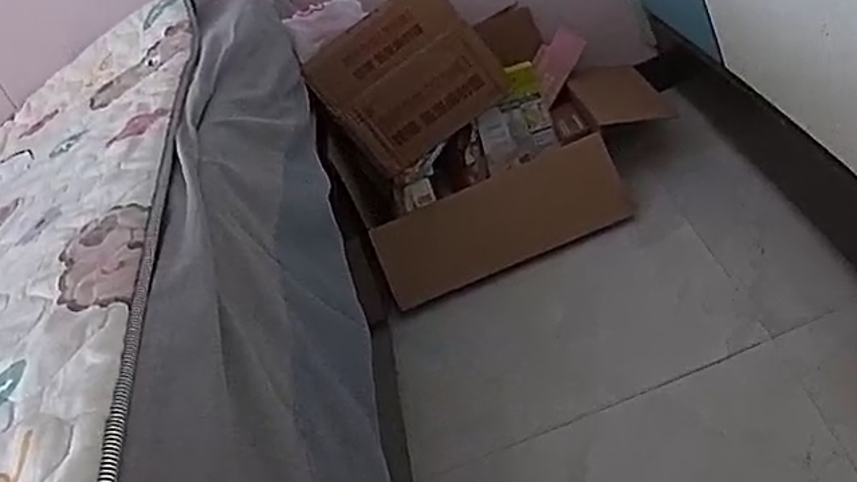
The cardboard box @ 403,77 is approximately 0.28 m in width.
